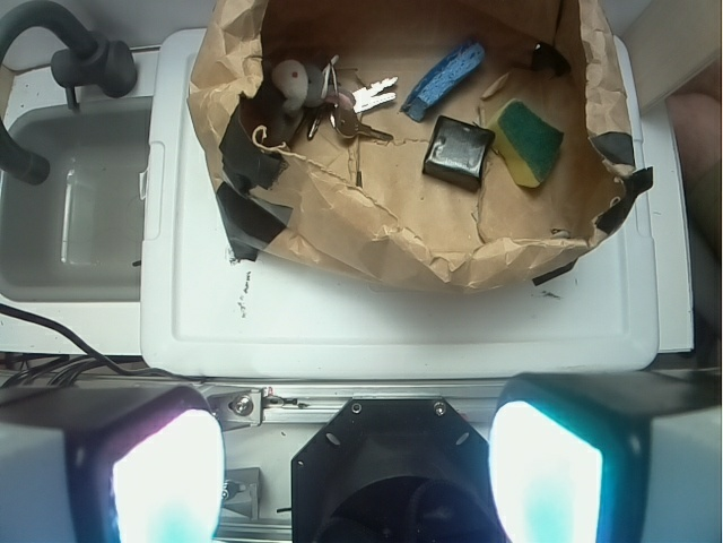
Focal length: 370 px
<question>What is the distance between the camera and pixel 482,351? Round it. Reply in plain English.</question>
<answer>The depth is 28 cm.</answer>
<question>Can you tell how far pixel 373,34 is from the camera? Round it. Reply in plain English.</question>
<answer>I'd say 29 cm.</answer>
<question>Range to pixel 368,82? Round it. Reply in plain English.</question>
<answer>30 cm, roughly.</answer>
<question>Give me the depth of pixel 588,275. Round it. Reply in plain English.</question>
<answer>Looks like 28 cm.</answer>
<question>Looking at this photo, is pixel 318,95 farther from the camera than pixel 155,58? Return a boolean.</question>
<answer>false</answer>
